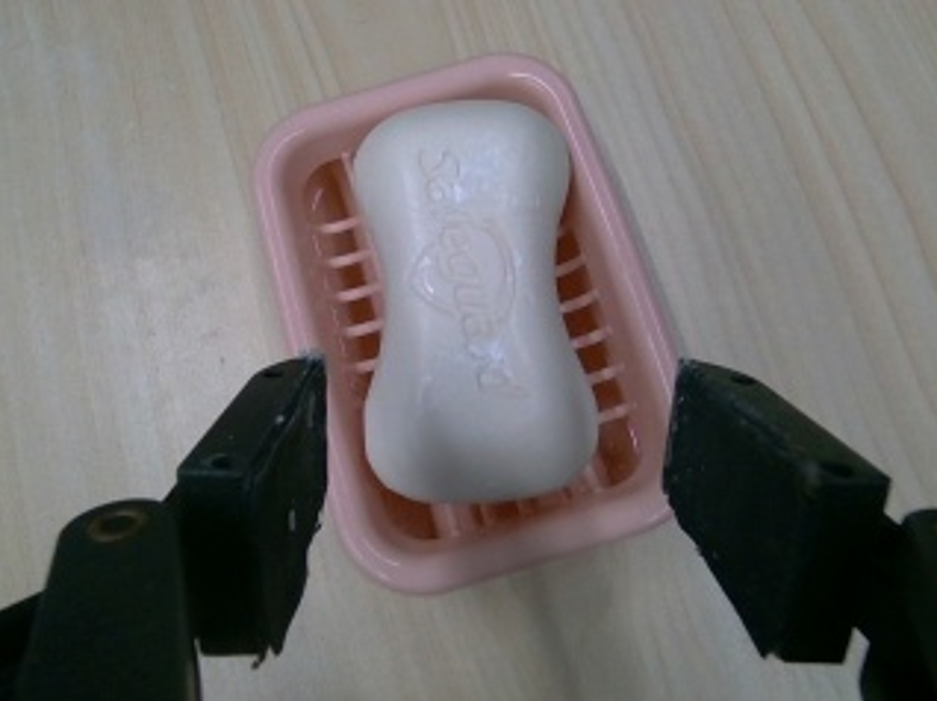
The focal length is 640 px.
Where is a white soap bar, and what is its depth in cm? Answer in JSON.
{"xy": [469, 319], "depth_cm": 13.0}
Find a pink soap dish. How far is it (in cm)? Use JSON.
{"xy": [299, 163], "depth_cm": 15.8}
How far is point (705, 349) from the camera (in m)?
0.177
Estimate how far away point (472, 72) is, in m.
0.158
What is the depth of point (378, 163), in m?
0.143
